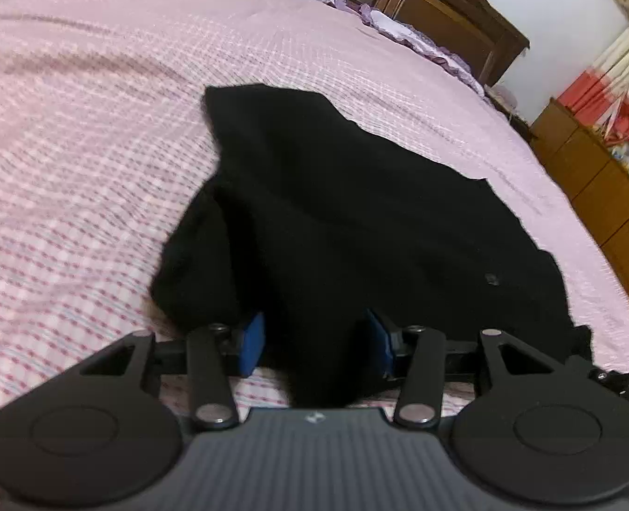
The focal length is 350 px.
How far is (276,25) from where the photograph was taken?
60.9 centimetres

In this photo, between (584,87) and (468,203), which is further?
(584,87)

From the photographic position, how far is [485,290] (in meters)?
0.244

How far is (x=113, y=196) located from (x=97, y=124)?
0.265 feet

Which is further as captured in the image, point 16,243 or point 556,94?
point 556,94

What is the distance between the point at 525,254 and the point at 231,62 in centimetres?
42.3

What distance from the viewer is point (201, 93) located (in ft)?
0.948

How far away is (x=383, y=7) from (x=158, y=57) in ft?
6.119

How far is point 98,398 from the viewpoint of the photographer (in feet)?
0.207

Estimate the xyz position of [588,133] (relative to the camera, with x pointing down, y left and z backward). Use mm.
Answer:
(-781, -1833, -1693)

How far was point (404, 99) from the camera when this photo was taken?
1.752ft

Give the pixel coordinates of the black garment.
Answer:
(357, 221)

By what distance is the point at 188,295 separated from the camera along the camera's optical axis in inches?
5.14

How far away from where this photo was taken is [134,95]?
249 millimetres

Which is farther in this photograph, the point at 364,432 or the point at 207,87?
the point at 207,87

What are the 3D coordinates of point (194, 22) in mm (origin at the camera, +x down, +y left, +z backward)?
(-341, 179, -411)

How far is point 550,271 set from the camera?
387 mm

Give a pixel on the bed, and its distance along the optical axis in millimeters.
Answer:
[54,128], 180 millimeters
